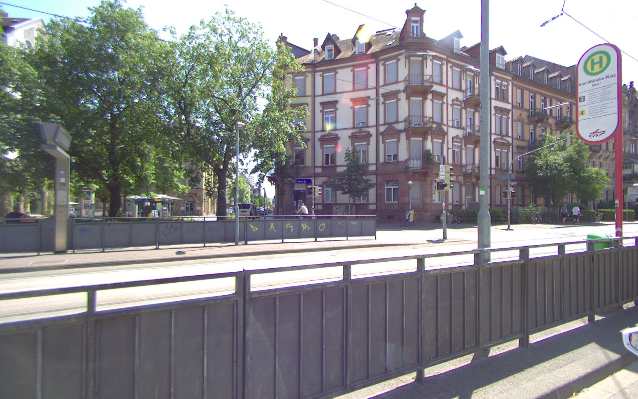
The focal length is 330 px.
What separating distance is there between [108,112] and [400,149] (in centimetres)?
2284

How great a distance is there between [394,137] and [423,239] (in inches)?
741

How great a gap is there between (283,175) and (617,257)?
2748 centimetres

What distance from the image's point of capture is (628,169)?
161 feet

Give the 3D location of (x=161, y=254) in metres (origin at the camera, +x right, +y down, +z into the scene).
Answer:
(-4.23, 1.33, 8.66)

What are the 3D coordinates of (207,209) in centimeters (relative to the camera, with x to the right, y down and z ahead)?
(-2519, 156, 7250)

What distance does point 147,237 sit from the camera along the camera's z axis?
10.2m

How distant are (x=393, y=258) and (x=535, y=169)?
102 feet

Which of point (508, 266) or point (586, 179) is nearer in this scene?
point (508, 266)

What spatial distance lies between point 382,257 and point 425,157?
2221 centimetres

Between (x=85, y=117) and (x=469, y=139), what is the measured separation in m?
31.1

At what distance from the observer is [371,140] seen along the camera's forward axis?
105 ft

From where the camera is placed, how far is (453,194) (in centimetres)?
3269

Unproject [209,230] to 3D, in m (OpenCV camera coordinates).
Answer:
(-3.83, 0.93, 11.19)

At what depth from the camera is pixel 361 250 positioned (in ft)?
35.4

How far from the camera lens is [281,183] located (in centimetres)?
3100

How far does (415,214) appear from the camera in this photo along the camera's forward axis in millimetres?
29969

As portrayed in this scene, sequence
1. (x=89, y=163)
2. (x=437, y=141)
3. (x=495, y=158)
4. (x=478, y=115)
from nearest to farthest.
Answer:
1. (x=478, y=115)
2. (x=89, y=163)
3. (x=437, y=141)
4. (x=495, y=158)

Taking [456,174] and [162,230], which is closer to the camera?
[162,230]

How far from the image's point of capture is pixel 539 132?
3607 centimetres

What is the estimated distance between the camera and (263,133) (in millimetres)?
16291

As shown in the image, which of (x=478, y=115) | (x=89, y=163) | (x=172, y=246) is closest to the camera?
(x=478, y=115)

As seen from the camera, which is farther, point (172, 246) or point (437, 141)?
point (437, 141)
